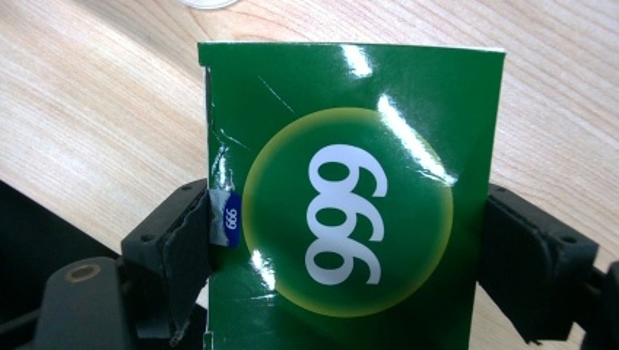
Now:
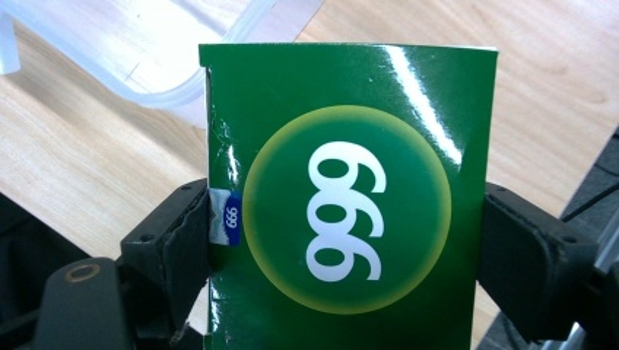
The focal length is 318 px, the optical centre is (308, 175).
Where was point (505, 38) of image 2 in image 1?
out of view
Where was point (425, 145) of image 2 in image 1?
moved
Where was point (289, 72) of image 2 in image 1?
moved
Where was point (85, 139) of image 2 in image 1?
[22, 40]
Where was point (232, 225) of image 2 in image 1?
moved
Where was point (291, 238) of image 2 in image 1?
moved
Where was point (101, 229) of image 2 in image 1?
[72, 182]
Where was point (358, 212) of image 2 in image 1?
moved
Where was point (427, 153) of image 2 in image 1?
moved
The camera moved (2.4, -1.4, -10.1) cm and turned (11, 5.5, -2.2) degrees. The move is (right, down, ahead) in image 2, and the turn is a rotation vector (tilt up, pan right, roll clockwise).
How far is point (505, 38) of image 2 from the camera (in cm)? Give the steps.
Same point in image 1: out of view, so can't triangulate
Depth ≈ 27.2 cm
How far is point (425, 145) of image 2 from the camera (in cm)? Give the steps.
Same point in image 1: it moved, so can't triangulate
Depth ≈ 8.0 cm
